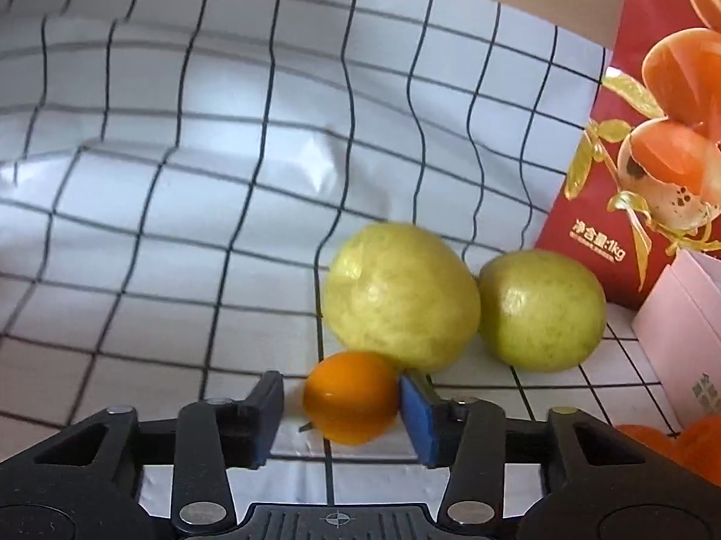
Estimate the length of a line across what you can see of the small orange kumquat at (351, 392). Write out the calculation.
Physical size ≈ 3.3 cm
Edge pixels: (351, 351), (351, 446)
Apparent size = 446 - 351 = 95 px
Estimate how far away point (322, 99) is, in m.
0.235
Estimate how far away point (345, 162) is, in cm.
23.4
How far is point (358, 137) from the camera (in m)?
0.238
